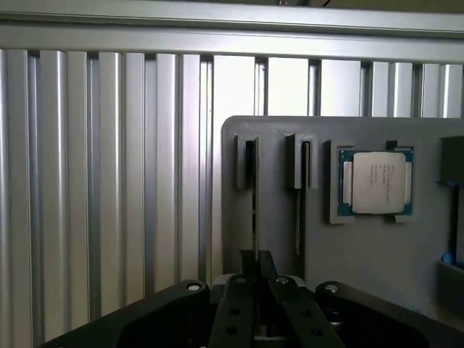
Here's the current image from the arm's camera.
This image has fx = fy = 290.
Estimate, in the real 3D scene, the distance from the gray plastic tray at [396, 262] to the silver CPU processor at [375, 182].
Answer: The distance of the gray plastic tray at [396, 262] from the silver CPU processor at [375, 182] is about 7 cm.
